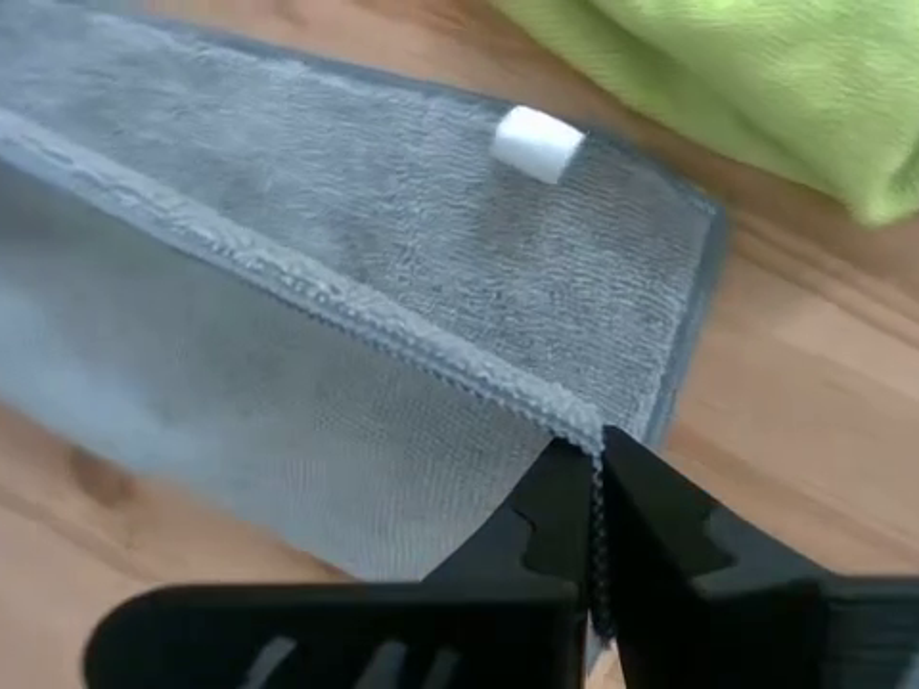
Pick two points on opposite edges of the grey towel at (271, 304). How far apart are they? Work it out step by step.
True span ≈ 15.6 cm
Opposite edges: (208, 494), (351, 66)
Span in pixels = √((351 - 208)² + (494 - 66)²) = 451 px
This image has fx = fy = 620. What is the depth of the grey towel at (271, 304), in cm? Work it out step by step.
Depth = focal length × true span / span in pixels = 620 × 15.6 / 451 = 21.4 cm
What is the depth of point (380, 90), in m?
0.194
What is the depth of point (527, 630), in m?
0.035
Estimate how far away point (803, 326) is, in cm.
17.6
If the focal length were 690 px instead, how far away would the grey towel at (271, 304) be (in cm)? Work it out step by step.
Depth = focal length × true span / span in pixels = 690 × 15.6 / 451 = 23.9 cm
